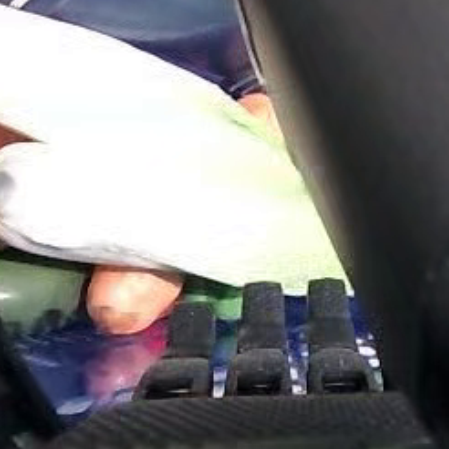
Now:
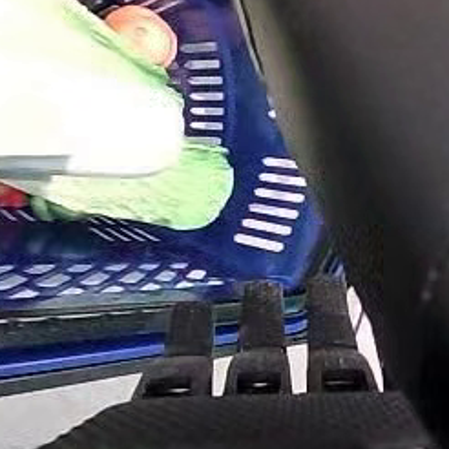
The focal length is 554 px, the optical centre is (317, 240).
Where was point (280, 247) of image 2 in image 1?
out of view
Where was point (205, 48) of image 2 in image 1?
hidden
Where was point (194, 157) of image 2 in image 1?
hidden
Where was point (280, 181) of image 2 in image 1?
out of view
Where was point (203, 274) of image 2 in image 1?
hidden
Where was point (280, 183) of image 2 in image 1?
out of view
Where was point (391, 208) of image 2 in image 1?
on the gripper
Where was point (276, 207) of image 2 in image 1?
out of view
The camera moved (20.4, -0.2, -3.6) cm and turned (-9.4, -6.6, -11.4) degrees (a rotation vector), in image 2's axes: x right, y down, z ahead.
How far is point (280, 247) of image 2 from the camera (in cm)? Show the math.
Same point in image 1: out of view, so can't triangulate
Depth: about 46.0 cm
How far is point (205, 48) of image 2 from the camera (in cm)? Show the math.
Same point in image 1: hidden, so can't triangulate
Depth: about 51.8 cm
